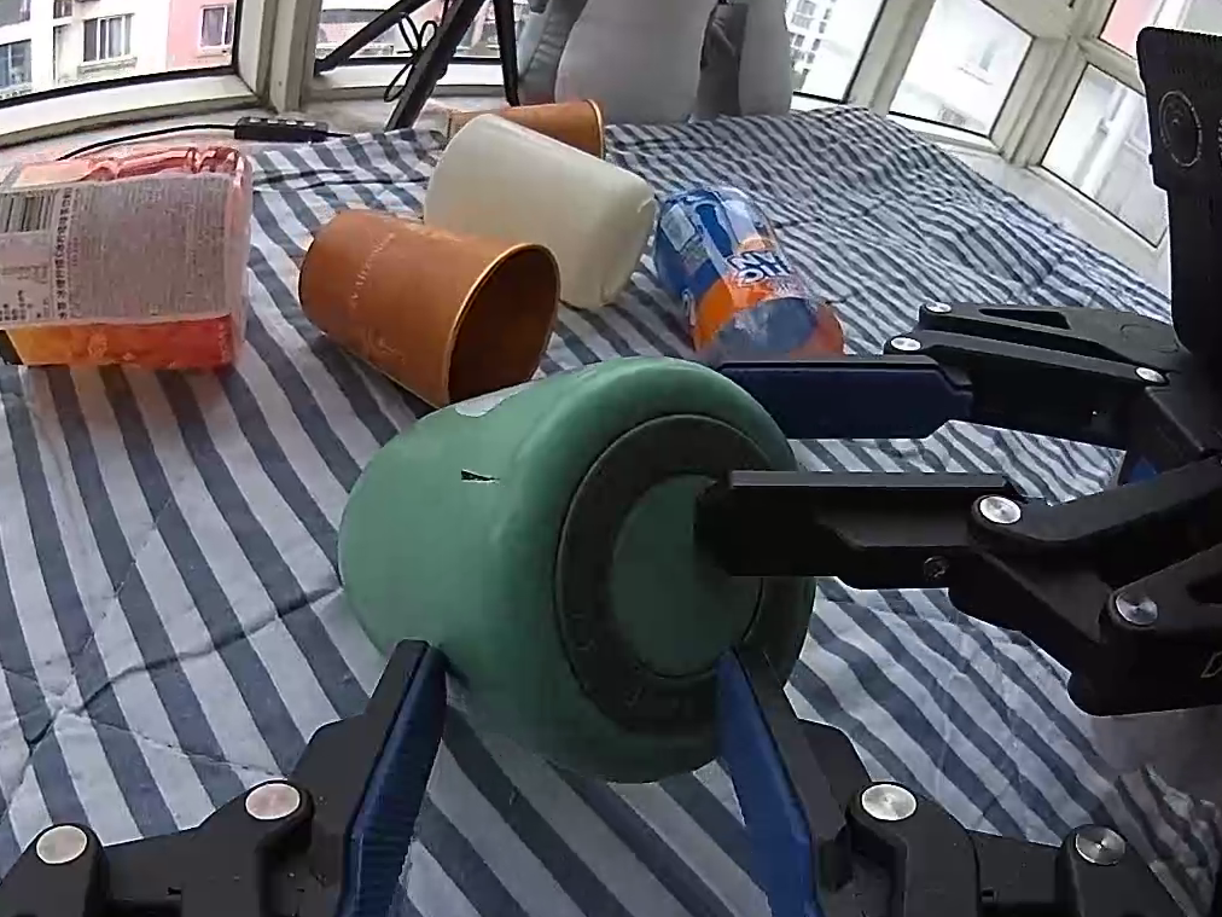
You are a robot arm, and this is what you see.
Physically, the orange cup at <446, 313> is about 102 millimeters in length.
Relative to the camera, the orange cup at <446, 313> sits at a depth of 235 millimeters.
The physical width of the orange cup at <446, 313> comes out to 58 millimeters.
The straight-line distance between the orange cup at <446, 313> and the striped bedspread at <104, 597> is 141 millimeters.
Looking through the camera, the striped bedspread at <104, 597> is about 185 millimeters away.
